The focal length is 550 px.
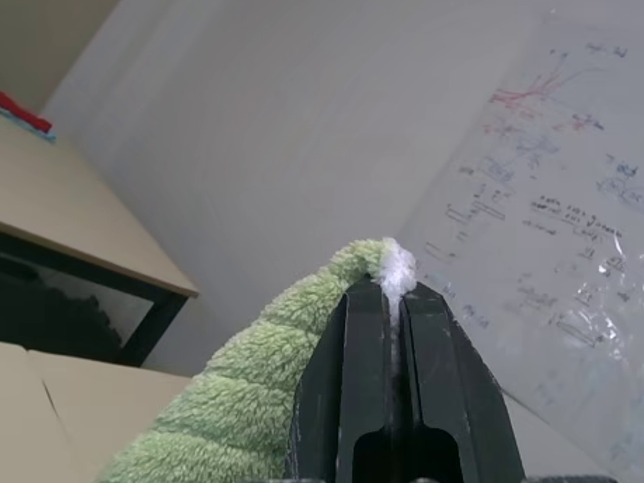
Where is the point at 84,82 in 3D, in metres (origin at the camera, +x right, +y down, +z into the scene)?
(-0.939, -0.630, 2.175)

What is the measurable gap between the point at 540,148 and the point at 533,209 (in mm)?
163

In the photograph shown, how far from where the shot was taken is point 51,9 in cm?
201.7

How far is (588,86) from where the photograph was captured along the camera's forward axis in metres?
1.329

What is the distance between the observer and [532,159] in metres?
1.344

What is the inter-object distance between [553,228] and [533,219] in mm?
50

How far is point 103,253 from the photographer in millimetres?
1301

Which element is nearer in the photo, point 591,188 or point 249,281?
point 591,188

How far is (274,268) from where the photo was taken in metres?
1.658

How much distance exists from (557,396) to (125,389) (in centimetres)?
86.5

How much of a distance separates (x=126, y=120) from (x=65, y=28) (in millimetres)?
395

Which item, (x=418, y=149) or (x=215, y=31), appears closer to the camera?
(x=418, y=149)

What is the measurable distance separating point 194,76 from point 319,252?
3.214 feet

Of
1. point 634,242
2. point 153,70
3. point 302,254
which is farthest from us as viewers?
point 153,70

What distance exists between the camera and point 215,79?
2.059 m

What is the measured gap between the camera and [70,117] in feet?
7.190

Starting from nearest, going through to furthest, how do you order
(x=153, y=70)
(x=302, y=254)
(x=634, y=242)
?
1. (x=634, y=242)
2. (x=302, y=254)
3. (x=153, y=70)

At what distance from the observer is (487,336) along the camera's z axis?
4.150ft

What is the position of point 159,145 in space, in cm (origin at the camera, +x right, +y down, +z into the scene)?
(-62.1, -36.6, 210.2)

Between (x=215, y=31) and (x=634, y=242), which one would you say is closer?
(x=634, y=242)

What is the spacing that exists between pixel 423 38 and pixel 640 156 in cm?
72.2

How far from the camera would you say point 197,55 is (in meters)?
2.153

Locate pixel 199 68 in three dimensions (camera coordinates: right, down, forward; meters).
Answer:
(-0.470, -0.667, 2.122)
